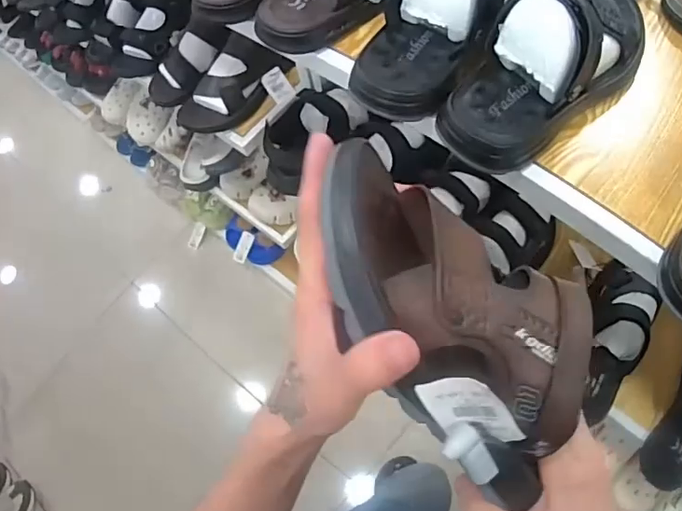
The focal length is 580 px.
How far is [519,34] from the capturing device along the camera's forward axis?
16.76 inches

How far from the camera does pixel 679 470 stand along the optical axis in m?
0.640

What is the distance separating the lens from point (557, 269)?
0.790 m

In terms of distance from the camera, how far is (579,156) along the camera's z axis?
0.466 m

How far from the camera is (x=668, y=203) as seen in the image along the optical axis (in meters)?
0.430

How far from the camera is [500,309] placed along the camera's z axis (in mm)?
280

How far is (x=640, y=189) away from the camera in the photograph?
1.439ft

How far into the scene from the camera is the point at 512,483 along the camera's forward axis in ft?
1.030
